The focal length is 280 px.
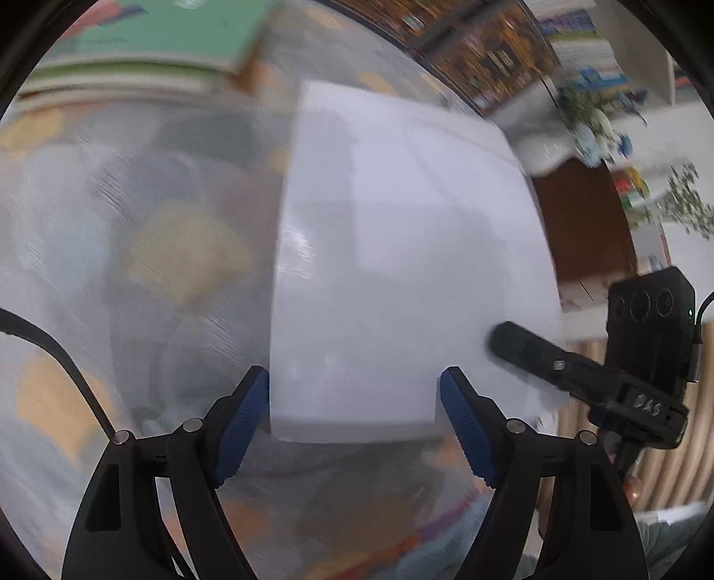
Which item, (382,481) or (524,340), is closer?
(524,340)

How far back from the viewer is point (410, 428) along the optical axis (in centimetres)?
12.4

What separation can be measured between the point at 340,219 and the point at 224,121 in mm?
94

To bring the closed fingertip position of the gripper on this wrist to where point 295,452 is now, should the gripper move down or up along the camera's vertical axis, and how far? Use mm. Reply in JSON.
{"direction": "down", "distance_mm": 48}

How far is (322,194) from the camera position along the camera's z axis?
152mm

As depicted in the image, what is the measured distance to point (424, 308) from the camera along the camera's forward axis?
0.144 meters

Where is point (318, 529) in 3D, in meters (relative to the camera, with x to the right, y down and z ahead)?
(-0.021, 0.143, 0.124)

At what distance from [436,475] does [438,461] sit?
1.4 centimetres

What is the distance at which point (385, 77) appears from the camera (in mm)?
235

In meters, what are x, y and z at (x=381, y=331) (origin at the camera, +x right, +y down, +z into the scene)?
(0.014, 0.017, 0.137)

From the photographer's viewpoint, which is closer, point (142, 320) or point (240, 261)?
point (142, 320)

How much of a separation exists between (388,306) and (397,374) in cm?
3.5

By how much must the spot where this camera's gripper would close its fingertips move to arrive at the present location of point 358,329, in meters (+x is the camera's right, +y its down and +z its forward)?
(0.003, -0.019, 0.005)

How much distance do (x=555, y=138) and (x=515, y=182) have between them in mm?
479

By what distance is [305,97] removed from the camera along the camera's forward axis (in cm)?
16.5

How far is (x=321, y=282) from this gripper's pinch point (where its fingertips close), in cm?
4.7

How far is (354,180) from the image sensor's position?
0.159m

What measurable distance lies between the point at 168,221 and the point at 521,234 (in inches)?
8.75

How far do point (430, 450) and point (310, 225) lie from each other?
7.36 inches

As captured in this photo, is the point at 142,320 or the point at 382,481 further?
the point at 382,481

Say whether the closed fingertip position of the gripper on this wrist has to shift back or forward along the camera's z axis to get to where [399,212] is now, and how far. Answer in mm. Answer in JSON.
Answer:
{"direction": "forward", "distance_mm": 28}

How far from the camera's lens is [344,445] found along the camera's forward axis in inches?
5.74

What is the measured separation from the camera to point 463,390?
0.097 m

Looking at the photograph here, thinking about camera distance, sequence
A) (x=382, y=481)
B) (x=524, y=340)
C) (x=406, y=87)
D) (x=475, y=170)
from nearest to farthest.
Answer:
(x=524, y=340) → (x=382, y=481) → (x=475, y=170) → (x=406, y=87)

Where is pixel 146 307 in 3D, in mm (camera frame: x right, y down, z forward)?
(-91, 4, 96)

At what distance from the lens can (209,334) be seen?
0.112 meters

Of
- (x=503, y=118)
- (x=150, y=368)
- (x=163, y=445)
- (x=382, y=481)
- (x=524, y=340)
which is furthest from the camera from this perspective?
(x=503, y=118)
